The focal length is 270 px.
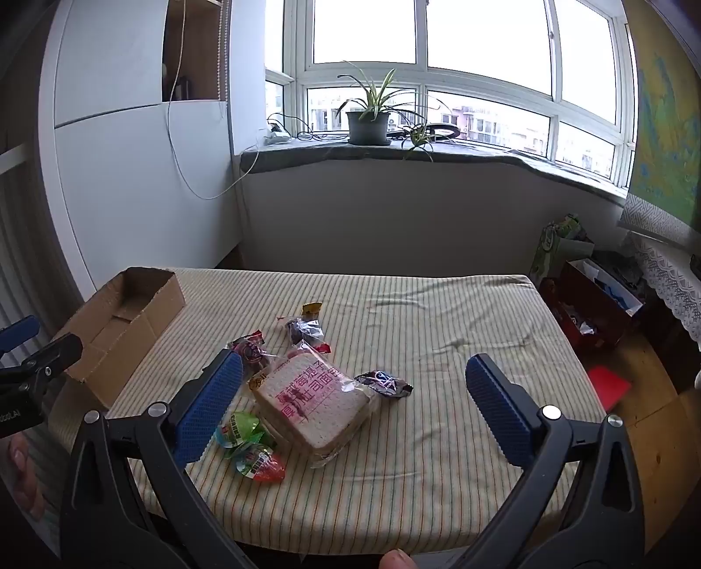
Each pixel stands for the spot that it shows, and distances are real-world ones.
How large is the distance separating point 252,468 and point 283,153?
81.2cm

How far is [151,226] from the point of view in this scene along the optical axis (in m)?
0.485

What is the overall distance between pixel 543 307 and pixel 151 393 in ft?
2.019

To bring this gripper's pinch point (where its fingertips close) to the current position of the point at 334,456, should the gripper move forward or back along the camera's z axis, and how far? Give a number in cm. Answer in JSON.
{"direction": "forward", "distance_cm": 7.7}

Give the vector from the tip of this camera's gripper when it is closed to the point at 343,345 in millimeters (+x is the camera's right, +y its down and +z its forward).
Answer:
(-12, 54, 218)

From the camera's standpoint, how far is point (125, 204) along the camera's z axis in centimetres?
39.5

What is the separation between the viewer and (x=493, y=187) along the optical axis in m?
0.733

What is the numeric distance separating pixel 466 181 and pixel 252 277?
2.175ft

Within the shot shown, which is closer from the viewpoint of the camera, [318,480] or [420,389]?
[318,480]

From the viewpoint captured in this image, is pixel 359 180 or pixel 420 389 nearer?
pixel 420 389

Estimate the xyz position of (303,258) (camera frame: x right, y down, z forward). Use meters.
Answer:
(-0.170, -0.065, 0.945)

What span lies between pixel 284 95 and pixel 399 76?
2.120ft

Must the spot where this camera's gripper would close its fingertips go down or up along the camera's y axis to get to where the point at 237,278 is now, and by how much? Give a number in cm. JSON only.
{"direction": "up", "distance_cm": 3.3}

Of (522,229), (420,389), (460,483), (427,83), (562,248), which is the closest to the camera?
(460,483)

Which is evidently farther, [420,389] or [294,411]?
[420,389]

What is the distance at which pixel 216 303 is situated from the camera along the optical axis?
416 millimetres

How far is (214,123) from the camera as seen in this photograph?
2.116ft

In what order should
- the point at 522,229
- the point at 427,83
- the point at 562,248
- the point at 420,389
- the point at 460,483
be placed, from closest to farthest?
the point at 460,483
the point at 420,389
the point at 562,248
the point at 522,229
the point at 427,83

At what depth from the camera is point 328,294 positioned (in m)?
0.440

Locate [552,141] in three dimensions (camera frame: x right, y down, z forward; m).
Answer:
(1.249, -0.845, 1.179)

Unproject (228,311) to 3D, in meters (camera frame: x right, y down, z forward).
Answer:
(-0.198, 0.056, 0.400)

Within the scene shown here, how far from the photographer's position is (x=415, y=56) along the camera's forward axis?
3.554ft

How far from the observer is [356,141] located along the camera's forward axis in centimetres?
79.2

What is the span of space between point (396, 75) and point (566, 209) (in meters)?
1.098

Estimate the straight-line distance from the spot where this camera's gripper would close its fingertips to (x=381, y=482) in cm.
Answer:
16.5

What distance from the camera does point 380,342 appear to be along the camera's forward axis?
35.1cm

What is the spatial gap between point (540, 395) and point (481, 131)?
60.05 inches
